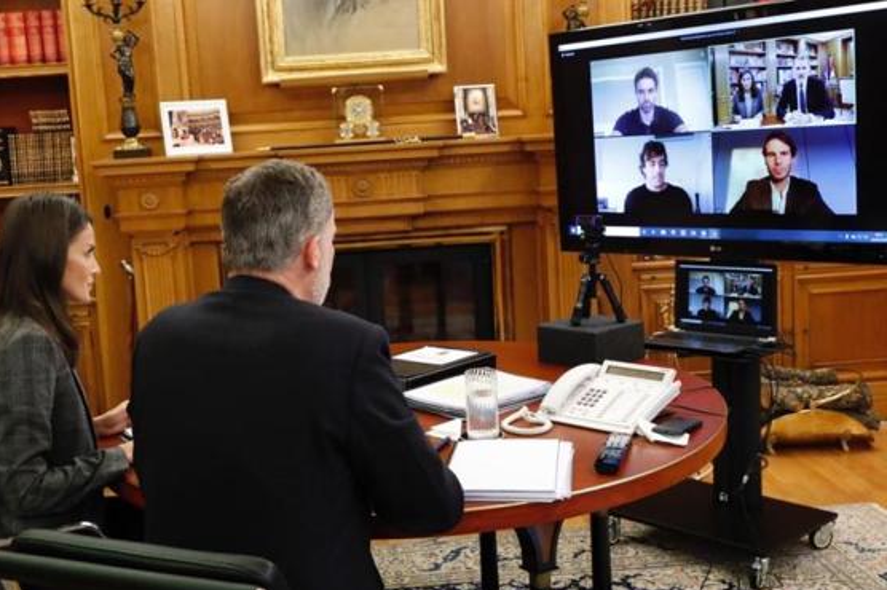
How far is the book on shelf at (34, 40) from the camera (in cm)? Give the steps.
Opposite edges: (32, 10), (35, 63)
True span ≈ 21.9 cm
Span in pixels = √((35 − 32)² + (63 − 10)²) = 53 px
Focal length ≈ 1050 px
Depth = focal length × true span / span in pixels = 1050 × 21.9 / 53 = 433.9 cm
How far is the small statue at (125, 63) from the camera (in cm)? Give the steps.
Opposite edges: (128, 29), (123, 95)
True span ≈ 25.5 cm
Span in pixels = √((128 − 123)² + (95 − 29)²) = 66 px
Depth = focal length × true span / span in pixels = 1050 × 25.5 / 66 = 405.7 cm
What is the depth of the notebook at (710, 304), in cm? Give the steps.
Opposite edges: (657, 334), (778, 333)
True span ≈ 32.2 cm
Span in pixels = √((778 − 657)² + (334 − 333)²) = 121 px
Depth = focal length × true span / span in pixels = 1050 × 32.2 / 121 = 279.4 cm
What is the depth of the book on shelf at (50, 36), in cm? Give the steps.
Opposite edges: (48, 9), (51, 62)
True span ≈ 21.9 cm
Span in pixels = √((51 − 48)² + (62 − 9)²) = 53 px
Depth = focal length × true span / span in pixels = 1050 × 21.9 / 53 = 433.9 cm
